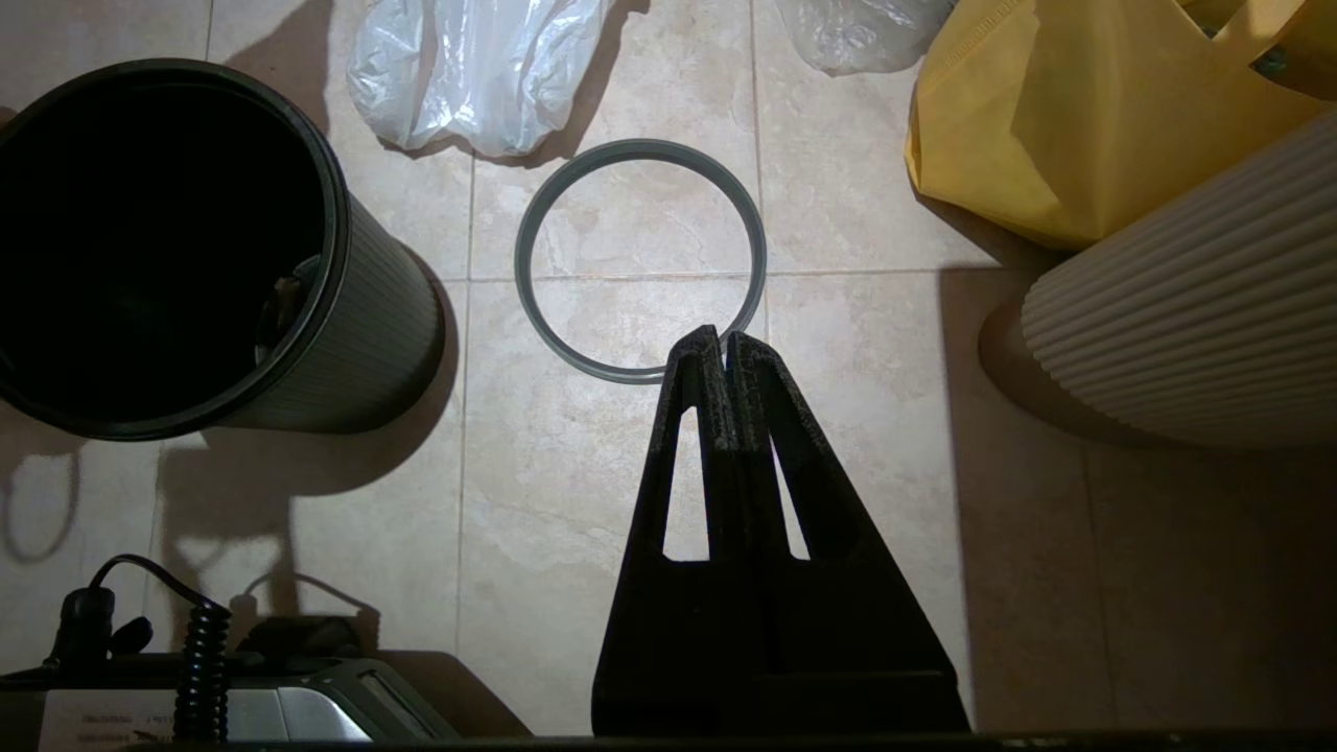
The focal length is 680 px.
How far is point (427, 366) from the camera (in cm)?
65.5
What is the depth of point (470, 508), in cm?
66.0
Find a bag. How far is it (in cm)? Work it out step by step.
Location: (475, 76)
Endpoints: (347, 78), (582, 78)
Apparent span = 582 − 347 = 235 px
Real span ≈ 22.7 cm
Distance from the camera = focal length × real span / apparent span = 680 × 22.7 / 235 = 65.7 cm
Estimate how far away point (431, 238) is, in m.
0.705
